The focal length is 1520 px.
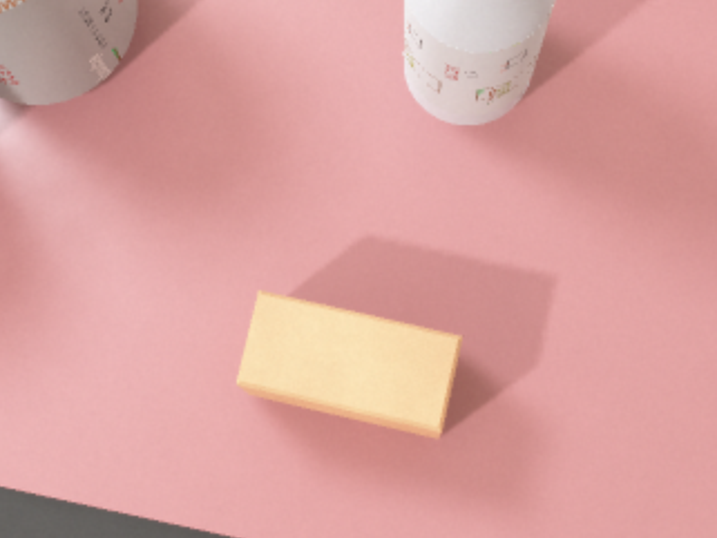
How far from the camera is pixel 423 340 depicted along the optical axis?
0.501 meters

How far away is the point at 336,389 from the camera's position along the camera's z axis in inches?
19.66

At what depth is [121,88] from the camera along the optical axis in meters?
0.568

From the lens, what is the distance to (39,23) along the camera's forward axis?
48.3 cm

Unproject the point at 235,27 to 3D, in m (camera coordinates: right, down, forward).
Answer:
(-0.046, -0.091, 0.570)

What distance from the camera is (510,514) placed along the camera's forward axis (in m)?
0.540

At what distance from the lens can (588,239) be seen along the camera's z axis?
21.83 inches

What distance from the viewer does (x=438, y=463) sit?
1.782 ft

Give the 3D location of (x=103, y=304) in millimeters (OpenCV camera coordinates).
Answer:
(-93, 13, 555)

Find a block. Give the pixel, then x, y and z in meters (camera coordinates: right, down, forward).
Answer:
(349,364), at (-0.003, 0.032, 0.500)

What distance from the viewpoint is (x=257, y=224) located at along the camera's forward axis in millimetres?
558
